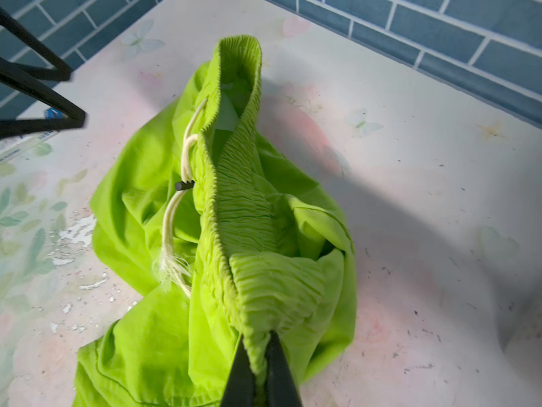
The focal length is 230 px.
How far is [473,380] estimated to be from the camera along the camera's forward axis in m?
0.215

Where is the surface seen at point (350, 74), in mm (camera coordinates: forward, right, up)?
(369, 121, 185)

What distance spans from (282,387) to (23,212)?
492mm

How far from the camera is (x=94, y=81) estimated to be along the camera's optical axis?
441mm

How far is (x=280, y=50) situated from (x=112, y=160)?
33.3 centimetres

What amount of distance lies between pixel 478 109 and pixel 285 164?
0.265 meters

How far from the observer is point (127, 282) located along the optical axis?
10.60 inches

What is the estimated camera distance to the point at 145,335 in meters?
0.211

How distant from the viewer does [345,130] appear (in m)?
0.332

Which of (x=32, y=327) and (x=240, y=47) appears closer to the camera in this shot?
(x=240, y=47)

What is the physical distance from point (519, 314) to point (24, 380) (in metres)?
0.547

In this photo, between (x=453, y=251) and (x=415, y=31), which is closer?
(x=453, y=251)

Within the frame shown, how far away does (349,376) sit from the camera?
0.225 meters

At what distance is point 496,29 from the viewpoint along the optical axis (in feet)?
0.962

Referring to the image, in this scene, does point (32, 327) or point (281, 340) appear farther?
point (32, 327)

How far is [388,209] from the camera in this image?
283 millimetres

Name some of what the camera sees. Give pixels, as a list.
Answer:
- gathered waistband (243, 218)

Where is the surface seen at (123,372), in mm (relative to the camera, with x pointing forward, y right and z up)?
(203, -141, -150)
